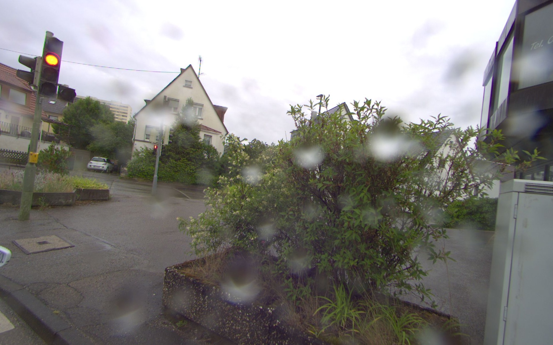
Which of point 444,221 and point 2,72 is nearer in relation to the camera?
point 444,221

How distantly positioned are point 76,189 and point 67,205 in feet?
4.22

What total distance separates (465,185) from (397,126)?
0.70 meters

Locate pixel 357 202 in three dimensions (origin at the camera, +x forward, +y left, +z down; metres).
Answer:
(2.05, -0.58, 0.15)

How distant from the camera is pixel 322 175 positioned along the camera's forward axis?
95.7 inches

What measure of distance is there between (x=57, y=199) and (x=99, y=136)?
27.6 m

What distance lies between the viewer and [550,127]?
727cm

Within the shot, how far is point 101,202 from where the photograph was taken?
8.42m

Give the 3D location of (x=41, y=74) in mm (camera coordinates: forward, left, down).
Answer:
(5284, 4398, -1898)

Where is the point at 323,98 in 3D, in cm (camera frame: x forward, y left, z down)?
(248, -40, -69)

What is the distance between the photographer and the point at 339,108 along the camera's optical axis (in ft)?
8.00

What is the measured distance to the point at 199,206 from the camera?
10.4 m

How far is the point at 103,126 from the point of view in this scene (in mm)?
31115

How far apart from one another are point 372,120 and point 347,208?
72cm

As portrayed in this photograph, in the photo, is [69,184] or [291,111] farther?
[69,184]

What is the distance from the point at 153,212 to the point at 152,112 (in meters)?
21.4

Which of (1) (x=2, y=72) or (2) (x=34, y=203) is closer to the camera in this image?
(2) (x=34, y=203)

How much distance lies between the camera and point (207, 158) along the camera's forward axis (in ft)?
90.8

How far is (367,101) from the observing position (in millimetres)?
2127

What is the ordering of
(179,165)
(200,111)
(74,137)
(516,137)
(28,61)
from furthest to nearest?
(74,137) > (200,111) > (179,165) > (516,137) > (28,61)

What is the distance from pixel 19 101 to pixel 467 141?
37.9 metres

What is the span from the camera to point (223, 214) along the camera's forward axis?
887cm

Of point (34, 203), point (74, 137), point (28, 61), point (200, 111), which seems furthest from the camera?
point (74, 137)
